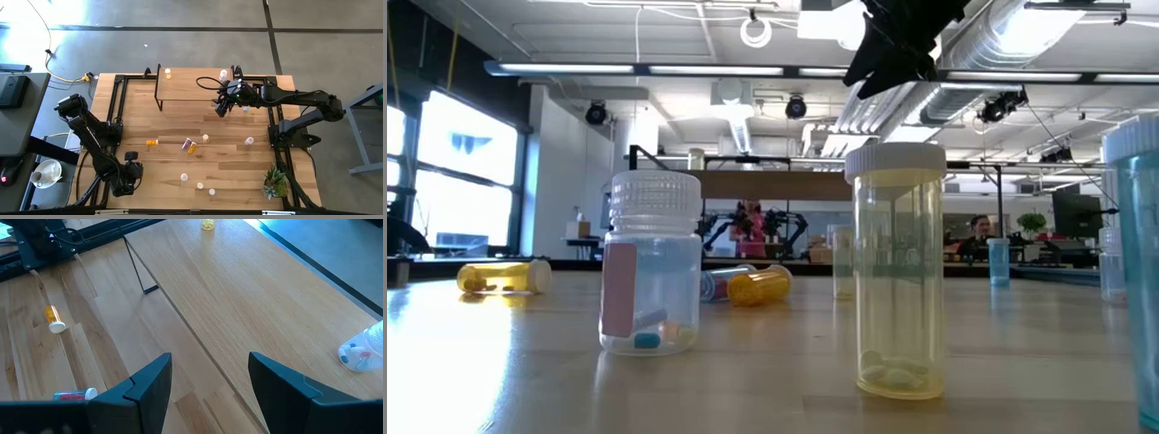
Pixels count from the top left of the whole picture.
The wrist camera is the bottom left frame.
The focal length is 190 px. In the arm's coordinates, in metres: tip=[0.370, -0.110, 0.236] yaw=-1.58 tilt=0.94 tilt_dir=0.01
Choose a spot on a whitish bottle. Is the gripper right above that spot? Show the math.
Whitish bottle: pixel (363, 350)
Where the gripper would land: (206, 419)
Error right in the image ≈ 0.149 m
Error up in the image ≈ 0.036 m
Image right, in the arm's axes = (cos(yaw), sin(yaw)) = (cos(-1.58), sin(-1.58)) = (-0.009, -1.000)
Image up, in the arm's axes = (-sin(yaw), cos(yaw)) = (1.000, -0.009)
Move = error right × image right + error up × image up = 0.149 × (-0.009, -1.000) + 0.036 × (1.000, -0.009) = (0.035, -0.149) m
New position = tip + move = (0.370, -0.110) + (0.035, -0.149) = (0.405, -0.259) m
Length of the move = √(0.035² + (-0.149)²) = 0.153 m
Lined up (within 0.02 m)? 0.153 ≥ 0.02, so no
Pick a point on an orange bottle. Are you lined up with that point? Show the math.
Orange bottle: pixel (53, 317)
Where the gripper would land: (206, 419)
Error right in the image ≈ -0.305 m
Error up in the image ≈ 0.184 m
Image right, in the arm's axes = (cos(yaw), sin(yaw)) = (cos(-1.58), sin(-1.58)) = (-0.009, -1.000)
Image up, in the arm's axes = (-sin(yaw), cos(yaw)) = (1.000, -0.009)
Move = error right × image right + error up × image up = -0.305 × (-0.009, -1.000) + 0.184 × (1.000, -0.009) = (0.187, 0.303) m
New position = tip + move = (0.370, -0.110) + (0.187, 0.303) = (0.557, 0.193) m
Length of the move = √(0.187² + 0.303²) = 0.356 m
Lined up (within 0.02 m)? 0.356 ≥ 0.02, so no
